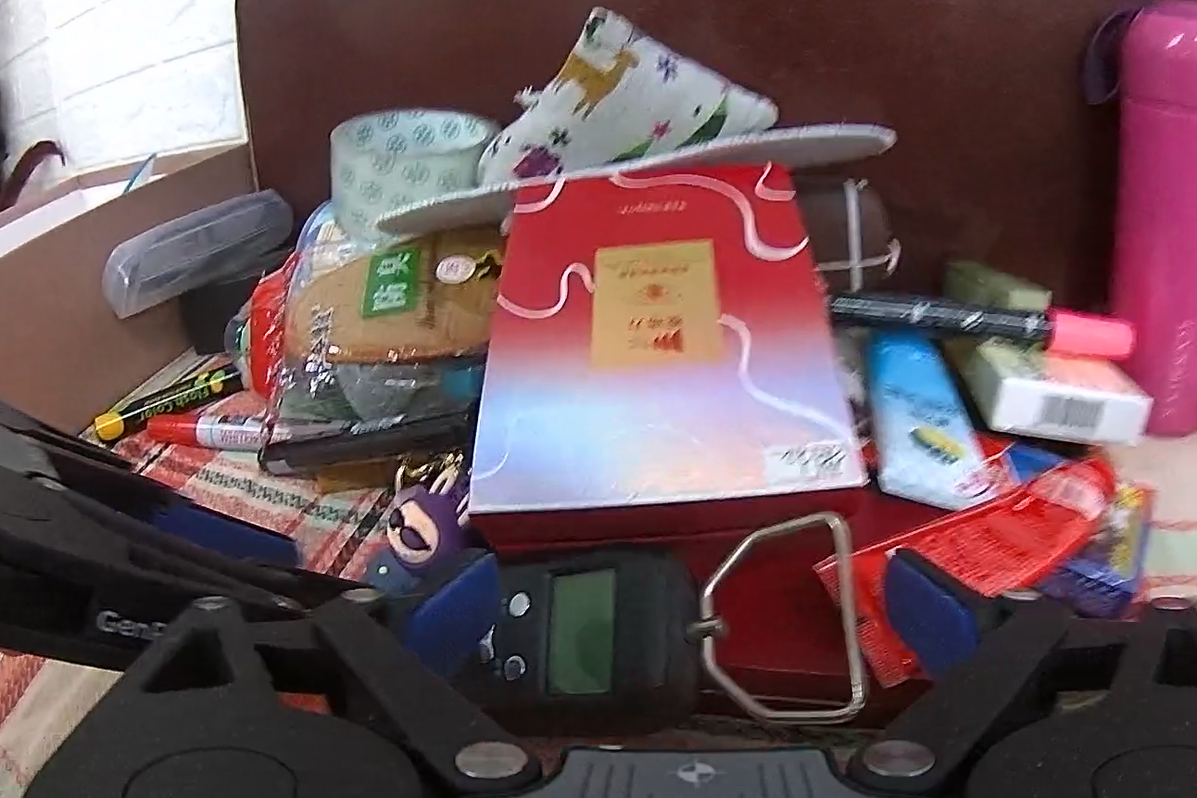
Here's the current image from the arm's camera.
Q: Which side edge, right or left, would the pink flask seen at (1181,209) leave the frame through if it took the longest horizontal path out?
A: Left.
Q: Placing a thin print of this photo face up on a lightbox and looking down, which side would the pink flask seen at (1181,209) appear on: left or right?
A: Right.
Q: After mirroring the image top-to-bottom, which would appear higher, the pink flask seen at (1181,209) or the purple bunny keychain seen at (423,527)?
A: The purple bunny keychain.
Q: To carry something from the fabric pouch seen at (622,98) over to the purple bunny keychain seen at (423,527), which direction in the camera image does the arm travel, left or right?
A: Left.
